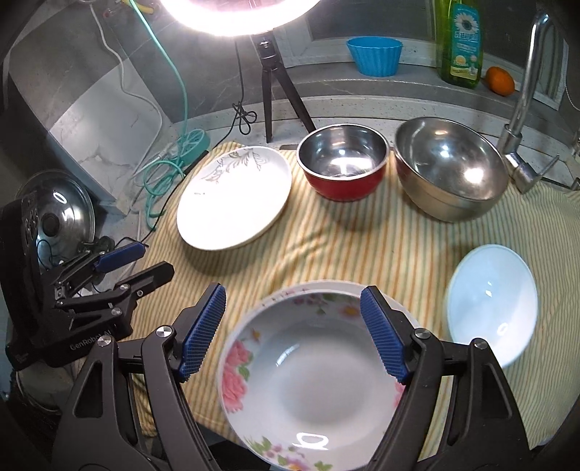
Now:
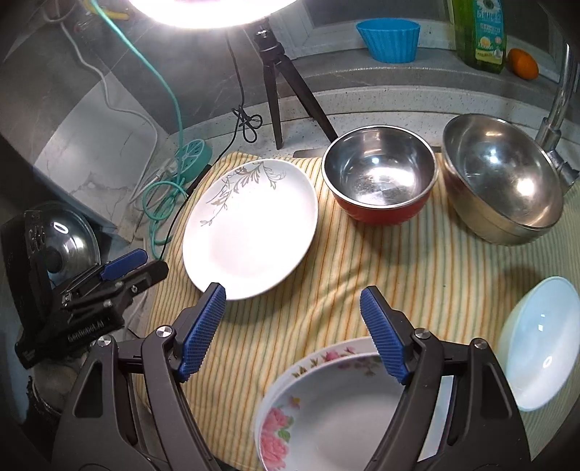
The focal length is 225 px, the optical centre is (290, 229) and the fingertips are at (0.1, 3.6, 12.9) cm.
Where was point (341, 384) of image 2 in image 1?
[297, 321]
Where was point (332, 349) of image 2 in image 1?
[291, 289]
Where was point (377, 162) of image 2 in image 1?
[343, 153]
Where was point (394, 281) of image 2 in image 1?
[349, 244]
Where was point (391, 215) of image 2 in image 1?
[347, 187]
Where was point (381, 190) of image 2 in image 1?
[344, 174]
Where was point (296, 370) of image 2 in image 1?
[259, 309]
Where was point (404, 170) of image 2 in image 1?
[363, 158]
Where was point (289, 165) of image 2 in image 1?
[274, 151]
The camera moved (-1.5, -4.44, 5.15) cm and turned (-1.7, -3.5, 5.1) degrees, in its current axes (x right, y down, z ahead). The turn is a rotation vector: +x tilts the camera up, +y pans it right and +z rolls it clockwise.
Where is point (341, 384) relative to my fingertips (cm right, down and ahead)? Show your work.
In image 1: (297, 321)
Lens distortion: too large to triangulate
Estimated depth ≈ 13.5 cm
Right of the camera ≈ 3.8 cm
Down from the camera ≈ 11.6 cm
From the fingertips = (right, down, depth) - fingertips = (3.8, 11.6, 13.5) - (0.1, 3.6, 12.9) = (3.7, 8.0, 0.6) cm
Would the fingertips close on that exact spot? no
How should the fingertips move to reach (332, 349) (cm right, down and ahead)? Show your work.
In image 1: (291, 289)
Lens distortion: too large to triangulate
Estimated depth ≈ 15.6 cm
Right of the camera ≈ 3.3 cm
Down from the camera ≈ 9.4 cm
From the fingertips = (right, down, depth) - fingertips = (3.3, 9.4, 15.6) - (0.1, 3.6, 12.9) = (3.2, 5.8, 2.7) cm
Would the fingertips close on that exact spot? no
